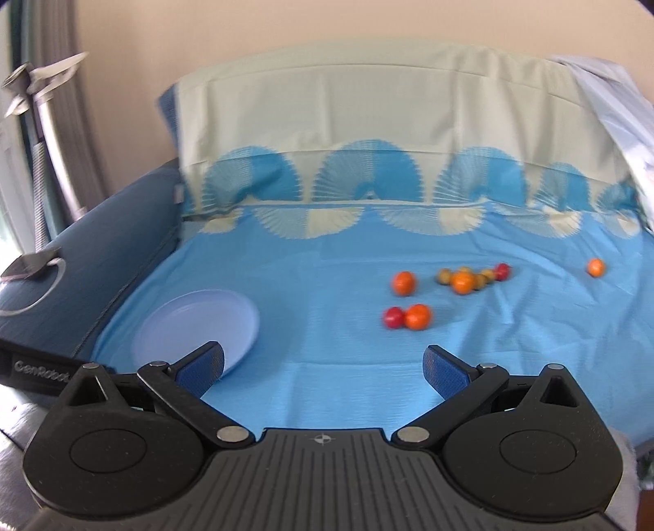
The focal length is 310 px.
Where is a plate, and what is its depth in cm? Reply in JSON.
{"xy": [196, 317], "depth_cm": 45.0}
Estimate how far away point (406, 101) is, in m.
0.616
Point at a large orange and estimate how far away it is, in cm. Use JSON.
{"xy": [405, 281], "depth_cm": 45.3}
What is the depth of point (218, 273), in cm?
55.8
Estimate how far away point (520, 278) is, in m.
0.453
